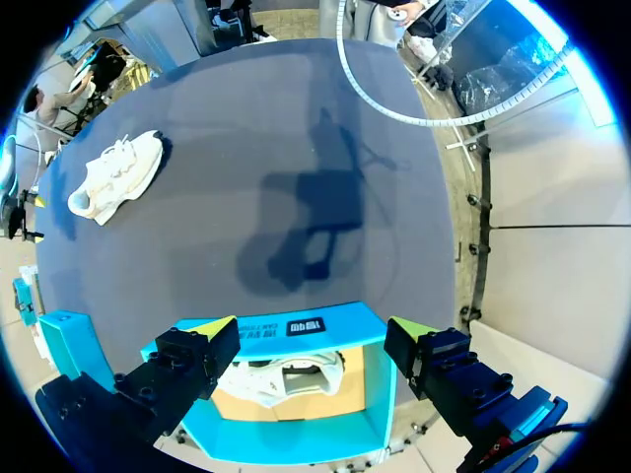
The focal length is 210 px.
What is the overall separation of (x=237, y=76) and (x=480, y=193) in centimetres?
176.5

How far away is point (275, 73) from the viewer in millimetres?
345

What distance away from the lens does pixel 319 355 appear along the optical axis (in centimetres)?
27.6

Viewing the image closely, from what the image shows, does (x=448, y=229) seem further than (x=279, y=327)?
Yes

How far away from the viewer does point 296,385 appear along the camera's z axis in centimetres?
27.7

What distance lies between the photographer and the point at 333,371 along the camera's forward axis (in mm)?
256

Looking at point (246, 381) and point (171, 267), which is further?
point (171, 267)

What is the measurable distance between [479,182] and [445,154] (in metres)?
0.420

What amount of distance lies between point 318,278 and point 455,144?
5.223 feet

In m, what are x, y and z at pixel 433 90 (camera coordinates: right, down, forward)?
(1.001, -1.268, 1.191)

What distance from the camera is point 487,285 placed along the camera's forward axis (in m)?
1.138

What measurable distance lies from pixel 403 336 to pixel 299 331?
0.720 ft

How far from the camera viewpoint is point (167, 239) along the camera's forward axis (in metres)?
0.335

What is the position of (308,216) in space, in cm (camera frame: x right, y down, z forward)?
(-1.0, -4.3, 35.7)

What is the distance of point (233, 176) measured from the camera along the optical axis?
13.58 inches

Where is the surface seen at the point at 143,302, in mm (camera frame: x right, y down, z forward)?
(-375, 134, 330)

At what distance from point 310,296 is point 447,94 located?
2038mm

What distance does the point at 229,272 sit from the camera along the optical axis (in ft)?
1.139

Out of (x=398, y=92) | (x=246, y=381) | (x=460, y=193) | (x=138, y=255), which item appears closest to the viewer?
(x=246, y=381)

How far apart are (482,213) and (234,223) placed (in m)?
1.689

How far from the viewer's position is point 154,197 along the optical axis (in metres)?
0.330

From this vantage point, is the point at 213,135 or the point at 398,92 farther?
the point at 398,92

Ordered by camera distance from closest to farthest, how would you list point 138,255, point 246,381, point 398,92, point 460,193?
point 246,381, point 138,255, point 398,92, point 460,193
